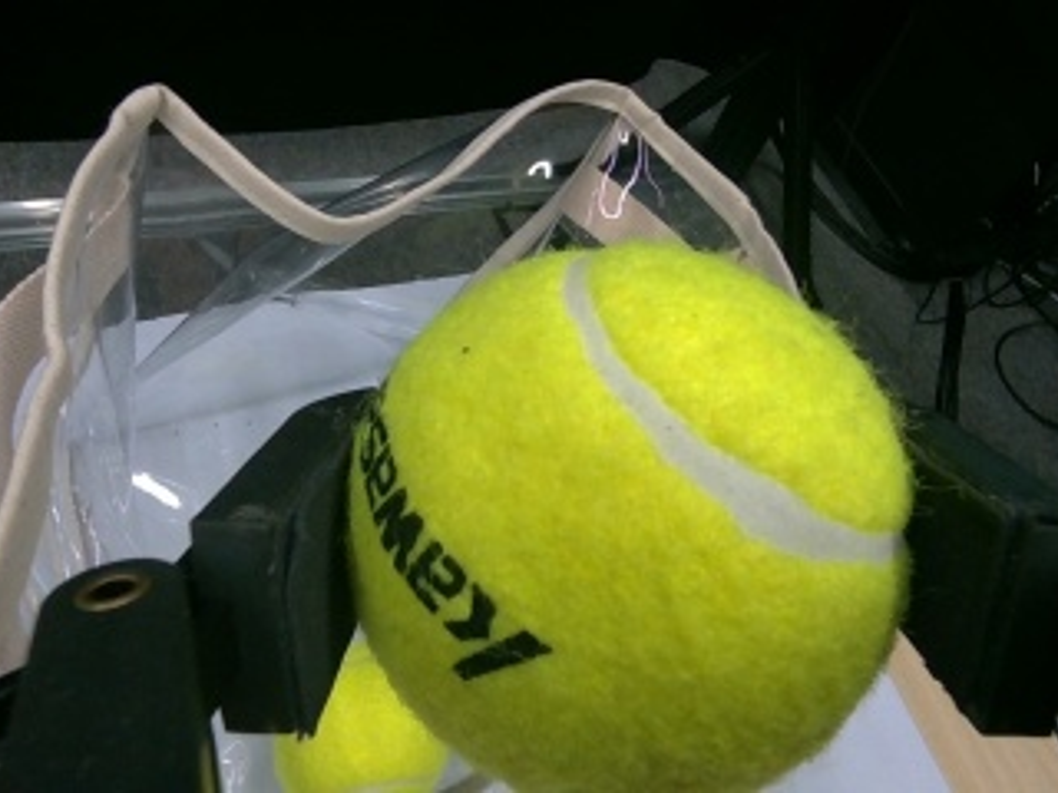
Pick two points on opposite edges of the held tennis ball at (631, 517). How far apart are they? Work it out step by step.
Actual size ~ 5.8 cm
Opposite edges: (352, 517), (907, 517)
Size in the image = 907 - 352 = 555 px
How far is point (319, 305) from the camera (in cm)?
39.4
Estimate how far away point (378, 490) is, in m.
0.08
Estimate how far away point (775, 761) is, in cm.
6.7
